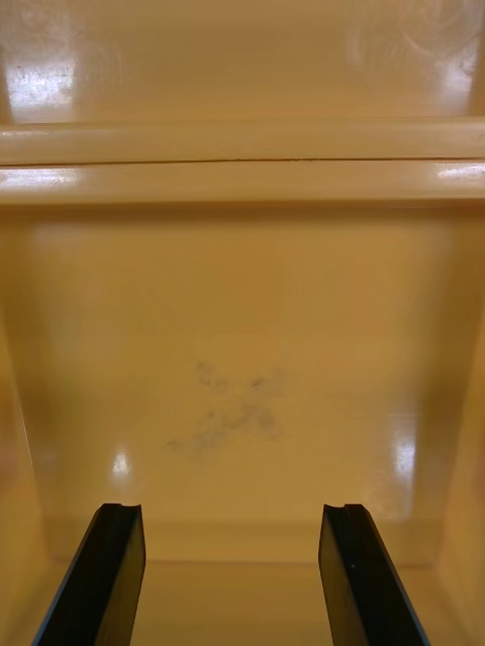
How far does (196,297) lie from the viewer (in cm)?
24.4

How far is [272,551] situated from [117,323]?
0.688 ft

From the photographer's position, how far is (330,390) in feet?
0.856

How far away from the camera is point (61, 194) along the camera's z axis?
166mm

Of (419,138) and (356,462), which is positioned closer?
(419,138)

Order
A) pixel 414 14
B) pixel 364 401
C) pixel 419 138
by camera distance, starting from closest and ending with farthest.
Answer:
pixel 419 138, pixel 414 14, pixel 364 401

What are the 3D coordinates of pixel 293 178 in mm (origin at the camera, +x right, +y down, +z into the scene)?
(24, -59, 162)

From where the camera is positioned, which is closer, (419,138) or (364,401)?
(419,138)

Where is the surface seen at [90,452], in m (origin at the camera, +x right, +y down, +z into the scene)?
(-0.101, 0.092, 0.280)

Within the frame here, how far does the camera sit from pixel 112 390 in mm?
264

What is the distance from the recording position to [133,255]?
23.7cm

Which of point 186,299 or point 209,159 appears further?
point 186,299

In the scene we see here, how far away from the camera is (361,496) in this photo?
0.286 m

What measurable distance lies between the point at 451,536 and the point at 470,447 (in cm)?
7.6

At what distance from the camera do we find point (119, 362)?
10.17 inches

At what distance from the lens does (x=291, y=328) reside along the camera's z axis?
9.80 inches

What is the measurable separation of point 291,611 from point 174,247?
0.857 ft

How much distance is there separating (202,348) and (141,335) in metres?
0.039

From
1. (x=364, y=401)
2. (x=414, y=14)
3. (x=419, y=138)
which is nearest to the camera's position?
(x=419, y=138)

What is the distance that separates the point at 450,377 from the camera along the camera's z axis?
0.256 m

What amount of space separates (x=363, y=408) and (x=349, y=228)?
11.8 cm

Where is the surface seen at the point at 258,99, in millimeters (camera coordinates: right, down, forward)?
(13, -119, 210)

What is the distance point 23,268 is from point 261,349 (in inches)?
6.06
